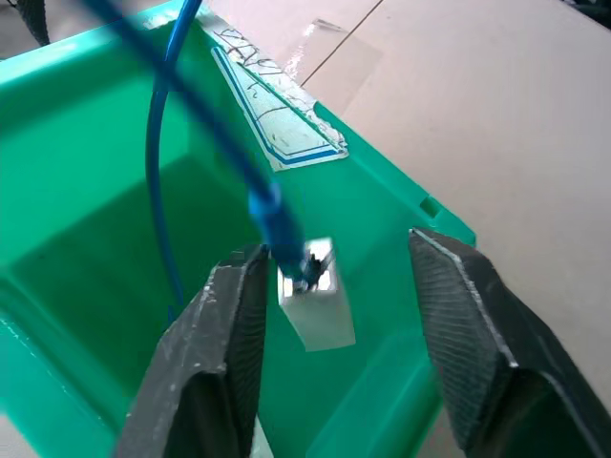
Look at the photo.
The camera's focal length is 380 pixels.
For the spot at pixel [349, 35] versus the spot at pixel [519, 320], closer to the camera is the spot at pixel [519, 320].
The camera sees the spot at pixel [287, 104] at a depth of 12.9 cm.
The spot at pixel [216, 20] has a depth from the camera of 13.5 cm.
